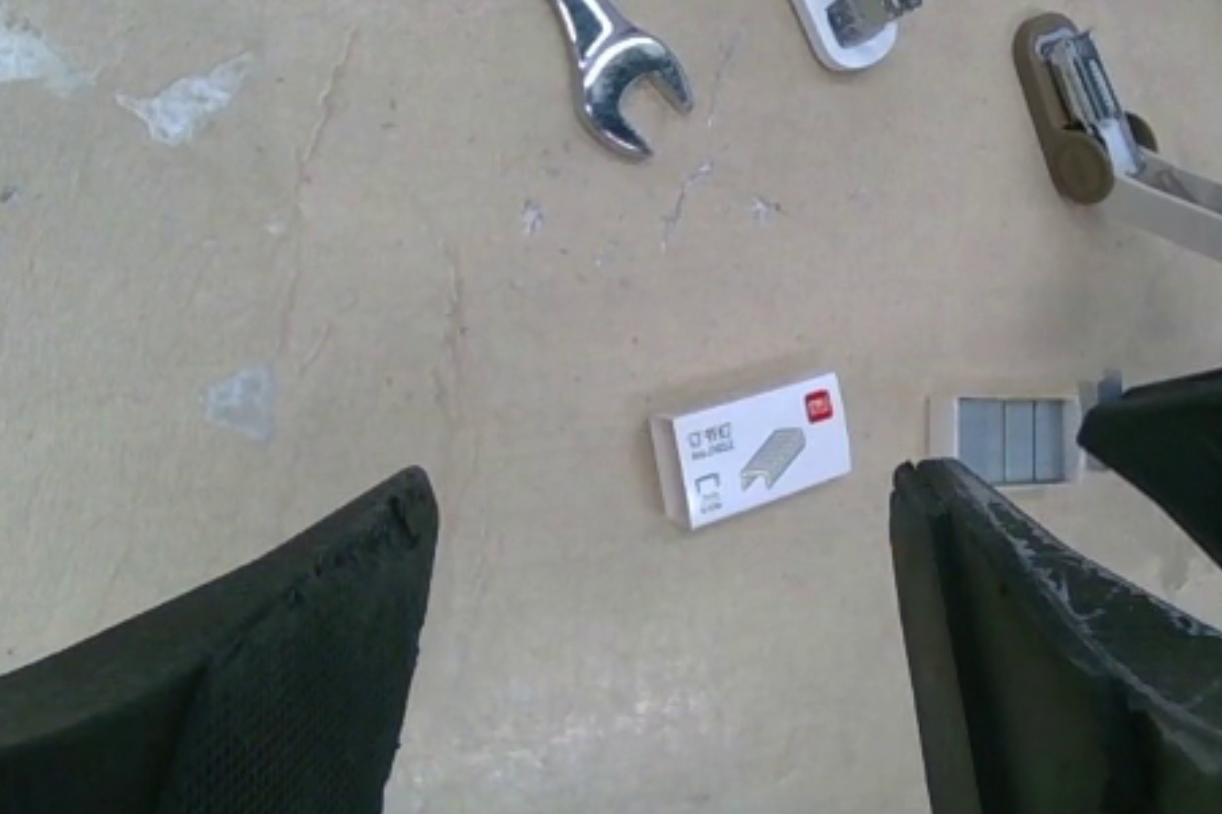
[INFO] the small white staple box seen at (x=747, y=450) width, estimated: 31mm
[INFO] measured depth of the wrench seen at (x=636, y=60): 323mm
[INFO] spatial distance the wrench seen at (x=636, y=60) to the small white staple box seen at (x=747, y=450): 112mm
